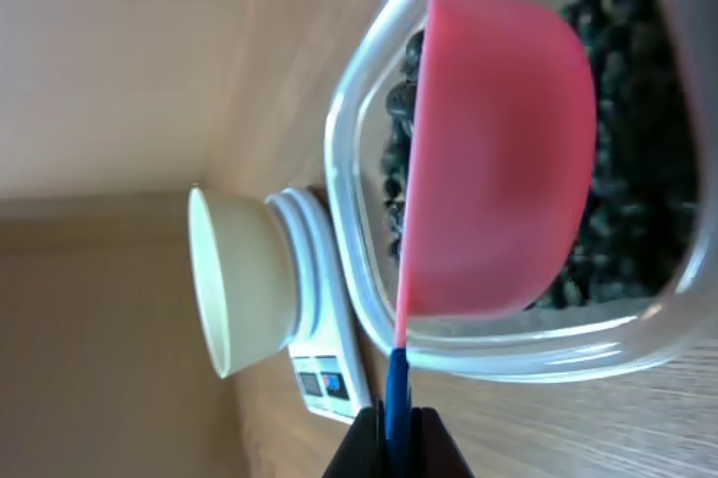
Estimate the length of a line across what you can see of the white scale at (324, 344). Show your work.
Real span: about 21.0 cm
Edge pixels: (288, 190), (338, 418)
Span in the image = sqrt((338 - 288)^2 + (418 - 190)^2) = 233 px
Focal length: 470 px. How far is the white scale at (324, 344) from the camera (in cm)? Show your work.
Depth = focal length * real span / span in the image = 470 * 21.0 / 233 = 42.4 cm
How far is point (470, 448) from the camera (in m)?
0.276
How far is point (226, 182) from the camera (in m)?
0.825
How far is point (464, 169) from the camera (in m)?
0.090
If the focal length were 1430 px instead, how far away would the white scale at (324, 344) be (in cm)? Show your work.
Depth = focal length * real span / span in the image = 1430 * 21.0 / 233 = 128.9 cm
